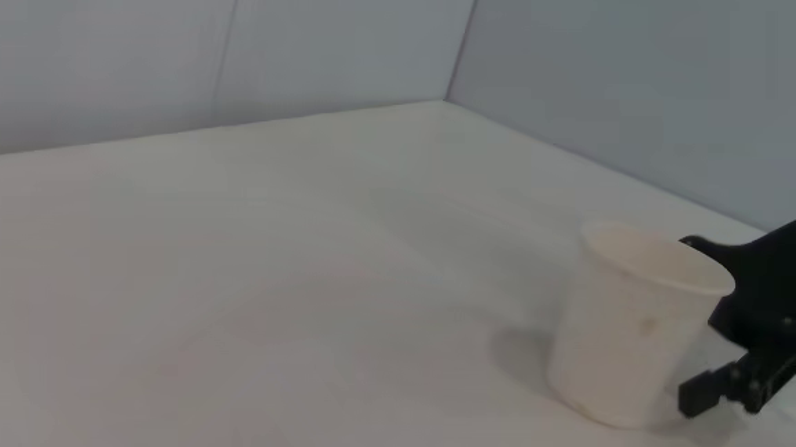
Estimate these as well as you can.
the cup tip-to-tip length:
95 mm
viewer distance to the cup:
367 mm
